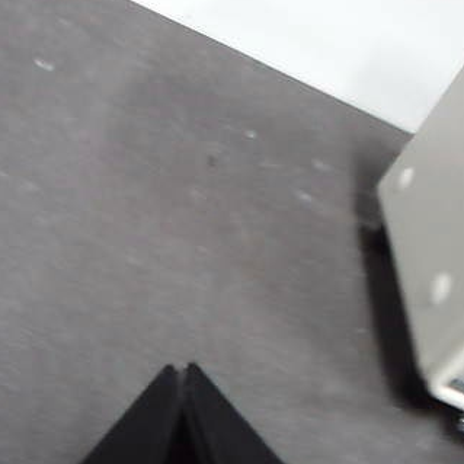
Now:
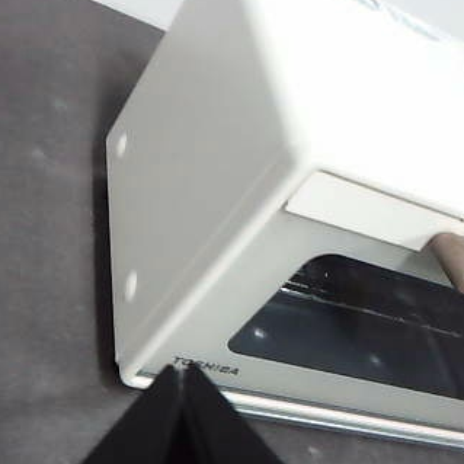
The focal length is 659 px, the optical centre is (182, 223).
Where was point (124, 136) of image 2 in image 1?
[408, 169]
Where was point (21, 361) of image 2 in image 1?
[310, 359]
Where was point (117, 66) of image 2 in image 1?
[367, 148]
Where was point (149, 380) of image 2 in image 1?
[458, 395]
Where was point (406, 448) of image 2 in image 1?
out of view
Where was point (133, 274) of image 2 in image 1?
[441, 276]
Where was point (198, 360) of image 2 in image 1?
out of view
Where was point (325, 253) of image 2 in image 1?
out of view
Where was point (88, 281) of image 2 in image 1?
[365, 308]
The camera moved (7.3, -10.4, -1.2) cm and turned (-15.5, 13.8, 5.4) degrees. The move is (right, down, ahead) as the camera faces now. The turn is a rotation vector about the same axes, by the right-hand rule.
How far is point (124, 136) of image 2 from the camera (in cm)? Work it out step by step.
Same point in image 1: (408, 169)
Lens distortion: small
Without the rotation = (408, 169) rotated by (15.5, -13.8, -5.4) degrees = (235, -26)
Disparity in y = -26 − 136 = -162 px
Pixels from centre = -26 − 223 = -249 px
Depth = (focal length × move down − pixels from centre × move ahead) ÷ disparity = (659 × (-10.4) − (-249) × (-1.2)) ÷ (-162) = (-6853.6 − 298.8) ÷ (-162) = -7152.4 ÷ (-162) = 44.2 cm
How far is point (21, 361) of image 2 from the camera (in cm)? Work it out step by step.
Same point in image 1: (310, 359)
Lens distortion: small
Without the rotation = (310, 359) rotated by (15.5, -13.8, -5.4) degrees = (152, 173)
Disparity in y = 173 − 361 = -188 px
Pixels from centre = 173 − 223 = -50 px
Depth = (focal length × move down − pixels from centre × move ahead) ÷ disparity = (659 × (-10.4) − (-50) × (-1.2)) ÷ (-188) = (-6853.6 − 60) ÷ (-188) = -6913.6 ÷ (-188) = 36.8 cm
